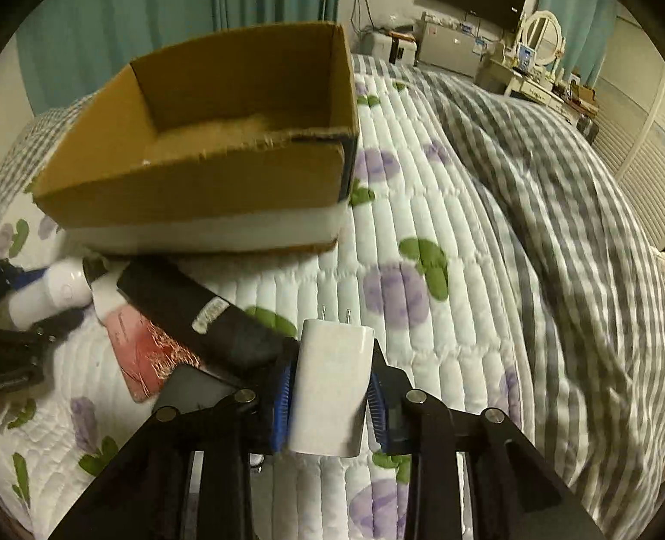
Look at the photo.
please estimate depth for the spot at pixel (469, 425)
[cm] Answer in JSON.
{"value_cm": 6.1}
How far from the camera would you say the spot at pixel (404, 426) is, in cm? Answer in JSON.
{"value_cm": 6.4}
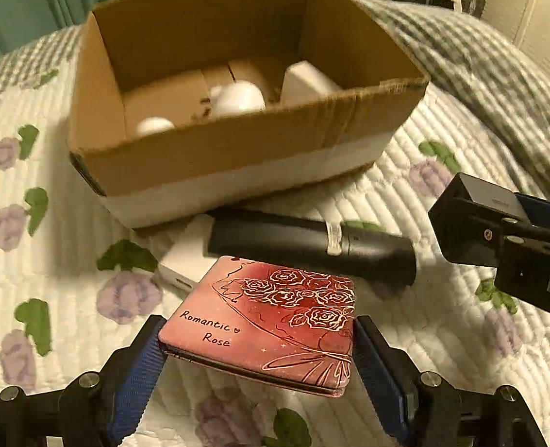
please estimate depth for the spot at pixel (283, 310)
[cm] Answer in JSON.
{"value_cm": 11.1}
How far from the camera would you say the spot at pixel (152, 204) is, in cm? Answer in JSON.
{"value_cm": 16.9}
